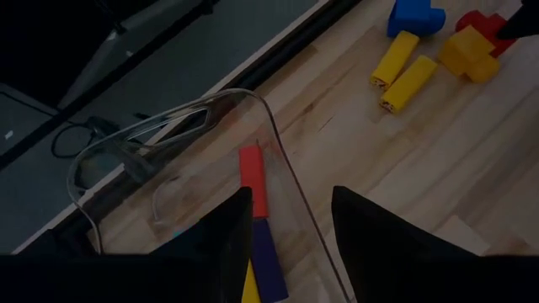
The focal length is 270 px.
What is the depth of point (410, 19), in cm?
31.1
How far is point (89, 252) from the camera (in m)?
0.286
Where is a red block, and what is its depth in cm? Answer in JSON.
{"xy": [251, 160], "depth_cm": 29.3}
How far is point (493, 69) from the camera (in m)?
0.290
